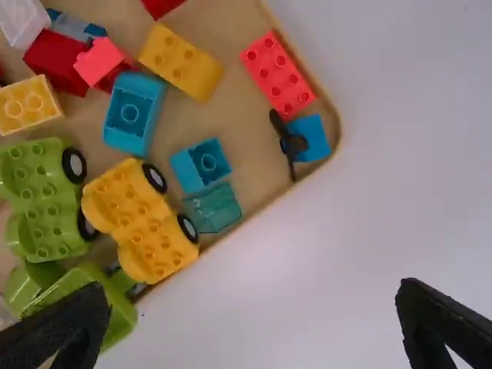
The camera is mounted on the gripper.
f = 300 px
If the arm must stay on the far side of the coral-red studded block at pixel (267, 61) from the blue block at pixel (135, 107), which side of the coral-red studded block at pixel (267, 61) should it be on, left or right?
Right
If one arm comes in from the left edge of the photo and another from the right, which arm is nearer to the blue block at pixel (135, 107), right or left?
Left
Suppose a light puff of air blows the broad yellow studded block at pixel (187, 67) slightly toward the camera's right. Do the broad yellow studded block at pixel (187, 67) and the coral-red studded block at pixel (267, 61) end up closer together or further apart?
Closer together
